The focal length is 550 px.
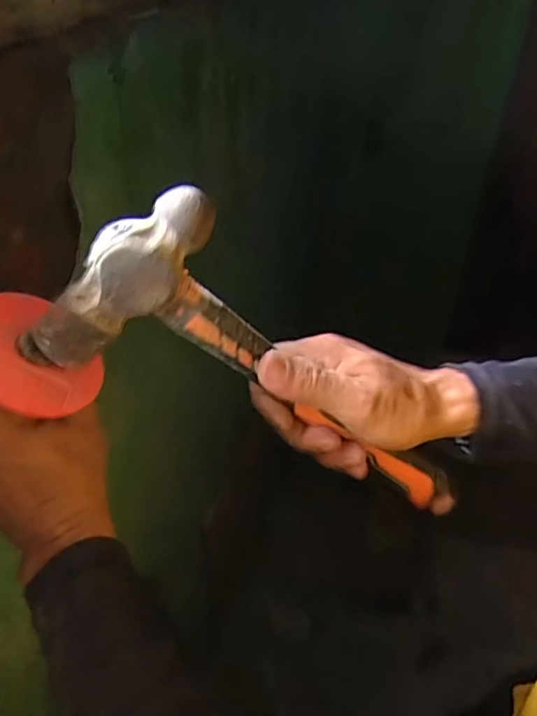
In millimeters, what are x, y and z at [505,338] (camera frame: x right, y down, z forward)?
(791, -64, 1834)

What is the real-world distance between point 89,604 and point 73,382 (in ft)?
0.37

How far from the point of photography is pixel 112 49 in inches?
19.29

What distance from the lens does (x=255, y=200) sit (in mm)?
1239

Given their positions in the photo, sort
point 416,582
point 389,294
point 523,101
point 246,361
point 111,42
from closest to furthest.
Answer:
point 246,361 < point 111,42 < point 523,101 < point 416,582 < point 389,294

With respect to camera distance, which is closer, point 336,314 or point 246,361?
point 246,361

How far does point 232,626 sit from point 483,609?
0.69 meters

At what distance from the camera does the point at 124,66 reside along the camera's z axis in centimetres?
51.2

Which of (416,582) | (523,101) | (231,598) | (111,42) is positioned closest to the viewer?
(111,42)

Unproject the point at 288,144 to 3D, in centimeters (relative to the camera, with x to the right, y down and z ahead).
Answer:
(4.0, -42.9, 110.2)

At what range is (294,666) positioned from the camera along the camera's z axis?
131.4cm

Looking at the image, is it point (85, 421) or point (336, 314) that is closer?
point (85, 421)

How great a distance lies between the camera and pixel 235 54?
0.80 meters

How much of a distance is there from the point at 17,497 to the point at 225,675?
3.729ft

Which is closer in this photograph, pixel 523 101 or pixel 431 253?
pixel 523 101

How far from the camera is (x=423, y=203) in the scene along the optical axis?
4.815 ft

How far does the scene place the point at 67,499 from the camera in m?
0.30

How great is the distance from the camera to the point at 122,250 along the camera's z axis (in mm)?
253

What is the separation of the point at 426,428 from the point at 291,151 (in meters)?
0.92

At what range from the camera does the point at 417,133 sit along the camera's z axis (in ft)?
4.00

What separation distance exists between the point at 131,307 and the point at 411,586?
4.789 feet

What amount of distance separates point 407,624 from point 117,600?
1.40m

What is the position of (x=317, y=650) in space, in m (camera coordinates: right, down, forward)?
(0.123, 0.728, 1.364)
